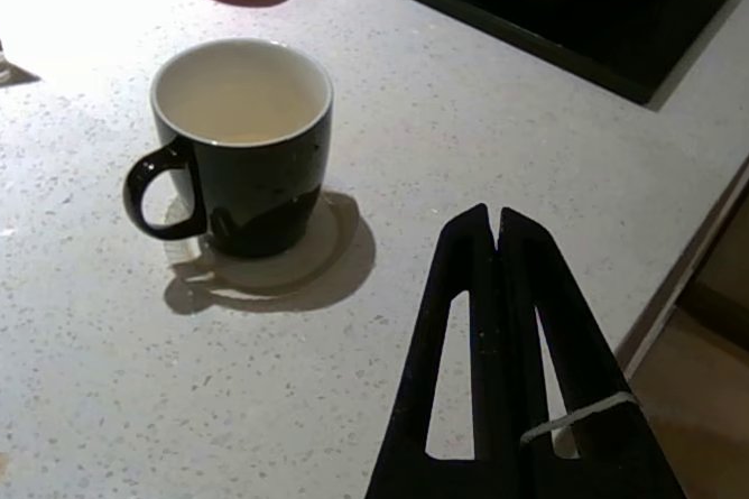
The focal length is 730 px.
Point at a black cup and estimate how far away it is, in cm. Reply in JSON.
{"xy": [239, 155], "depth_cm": 34.8}
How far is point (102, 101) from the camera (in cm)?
49.7
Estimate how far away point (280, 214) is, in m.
0.40
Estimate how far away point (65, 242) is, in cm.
41.6
